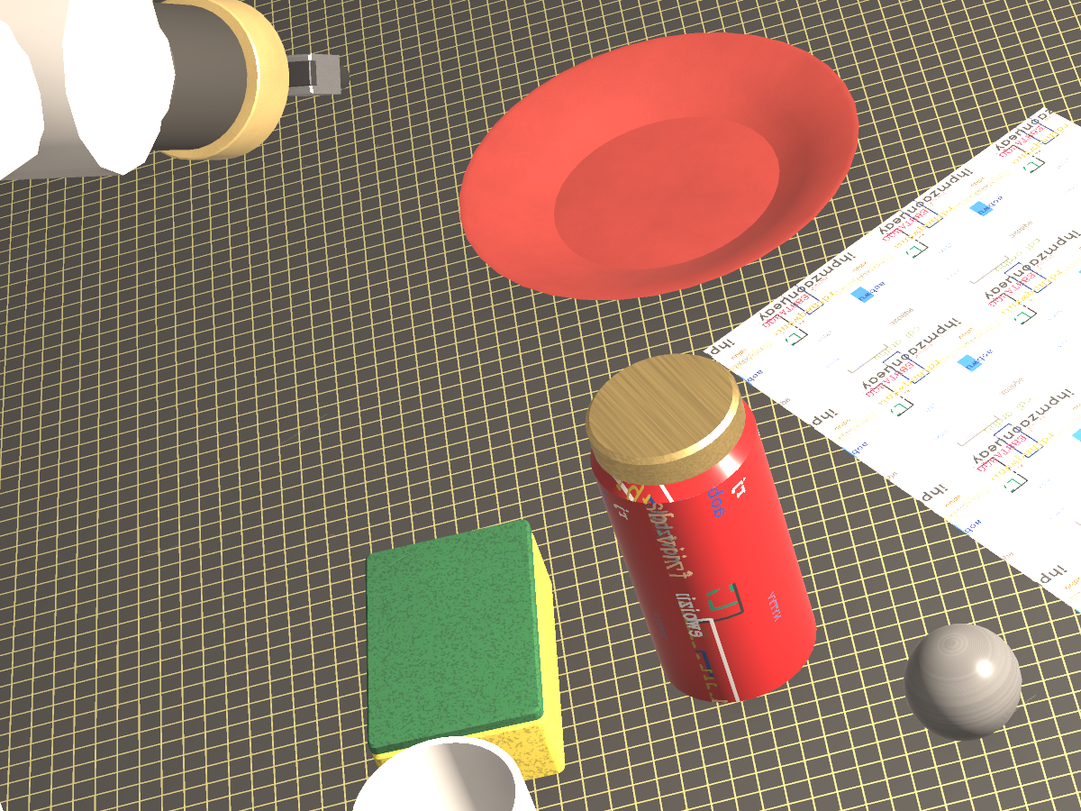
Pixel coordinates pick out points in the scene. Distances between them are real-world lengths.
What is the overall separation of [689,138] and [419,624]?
0.351 metres

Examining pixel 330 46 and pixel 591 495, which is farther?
pixel 330 46

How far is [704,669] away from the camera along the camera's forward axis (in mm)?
1254

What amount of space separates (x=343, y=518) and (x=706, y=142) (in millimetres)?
273

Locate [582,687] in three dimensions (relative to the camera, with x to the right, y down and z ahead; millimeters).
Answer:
(17, 116, 1300)

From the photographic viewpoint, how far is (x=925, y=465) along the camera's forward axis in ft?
4.399

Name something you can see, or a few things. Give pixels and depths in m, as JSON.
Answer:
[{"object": "jar", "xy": [700, 527], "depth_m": 1.199}, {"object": "ball", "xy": [962, 682], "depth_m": 1.196}]

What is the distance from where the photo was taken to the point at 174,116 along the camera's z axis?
4.458ft

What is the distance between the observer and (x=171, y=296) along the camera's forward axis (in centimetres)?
156.3

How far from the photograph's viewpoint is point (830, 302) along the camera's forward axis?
1432 millimetres

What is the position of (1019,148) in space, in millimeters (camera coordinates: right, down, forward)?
(223, -120, 1475)

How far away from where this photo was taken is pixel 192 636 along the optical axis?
1.383 meters

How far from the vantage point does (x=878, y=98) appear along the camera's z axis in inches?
60.24

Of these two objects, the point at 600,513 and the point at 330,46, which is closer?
the point at 600,513

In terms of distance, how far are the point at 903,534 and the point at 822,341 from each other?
13.1 centimetres

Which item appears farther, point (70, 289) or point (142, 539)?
point (70, 289)

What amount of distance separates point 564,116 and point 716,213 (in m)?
0.112

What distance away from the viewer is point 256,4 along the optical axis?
1.733 meters
